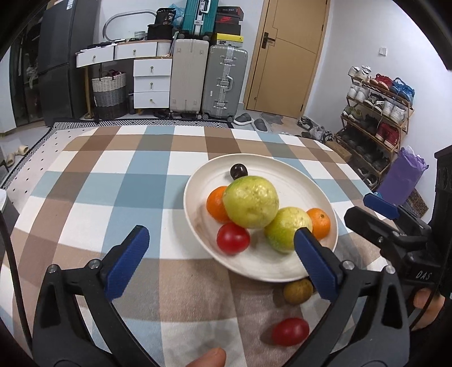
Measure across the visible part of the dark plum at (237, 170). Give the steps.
Actual size ~ 2.4 cm
Edges: (230, 173), (246, 168)
Size in pixels = sqrt((246 - 230)**2 + (173 - 168)**2) = 17 px
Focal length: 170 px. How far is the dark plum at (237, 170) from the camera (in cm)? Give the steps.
Distance from the camera = focal length * actual size / size in pixels = 170 * 2.4 / 17 = 24.0 cm
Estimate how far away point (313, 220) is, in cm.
17.5
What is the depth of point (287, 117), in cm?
247.6
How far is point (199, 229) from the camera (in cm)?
17.3
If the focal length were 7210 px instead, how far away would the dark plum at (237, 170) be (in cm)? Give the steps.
Distance from the camera = focal length * actual size / size in pixels = 7210 * 2.4 / 17 = 1017.9 cm
